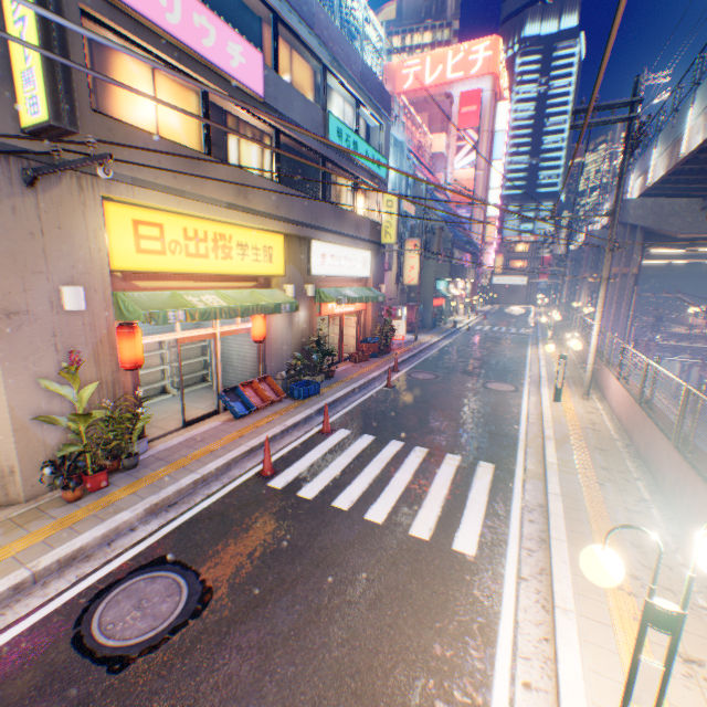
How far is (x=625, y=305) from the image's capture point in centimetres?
2342

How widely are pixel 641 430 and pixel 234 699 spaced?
9435 mm

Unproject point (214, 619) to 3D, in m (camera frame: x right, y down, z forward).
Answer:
(-1.71, 3.28, 4.36)

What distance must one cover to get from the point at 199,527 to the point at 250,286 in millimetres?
6929

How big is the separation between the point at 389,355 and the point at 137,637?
15836 mm

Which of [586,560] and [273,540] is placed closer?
[586,560]

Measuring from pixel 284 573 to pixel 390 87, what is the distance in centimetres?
5933

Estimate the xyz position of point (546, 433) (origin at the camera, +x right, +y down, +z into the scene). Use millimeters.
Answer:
(5198, 2159, 9531)

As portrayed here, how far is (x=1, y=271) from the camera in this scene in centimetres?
550

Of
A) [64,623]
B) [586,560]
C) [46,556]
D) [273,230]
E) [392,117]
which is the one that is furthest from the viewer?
[392,117]

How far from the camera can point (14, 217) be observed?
5562 mm

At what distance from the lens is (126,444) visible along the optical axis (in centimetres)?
734

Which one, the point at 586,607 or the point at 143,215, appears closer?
the point at 586,607

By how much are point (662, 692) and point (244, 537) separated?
5.14m

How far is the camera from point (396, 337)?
67.8ft

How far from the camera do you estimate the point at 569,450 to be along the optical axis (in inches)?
339

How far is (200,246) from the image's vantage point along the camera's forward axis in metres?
8.82

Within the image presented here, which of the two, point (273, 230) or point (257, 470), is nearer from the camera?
point (257, 470)

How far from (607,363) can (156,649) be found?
1556cm

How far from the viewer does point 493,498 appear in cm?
695

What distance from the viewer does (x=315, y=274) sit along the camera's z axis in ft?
44.5

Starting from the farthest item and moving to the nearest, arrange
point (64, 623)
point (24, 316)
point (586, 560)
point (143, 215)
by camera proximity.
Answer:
point (143, 215), point (24, 316), point (64, 623), point (586, 560)

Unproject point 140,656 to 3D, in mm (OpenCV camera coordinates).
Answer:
(-2353, 3356, 3912)
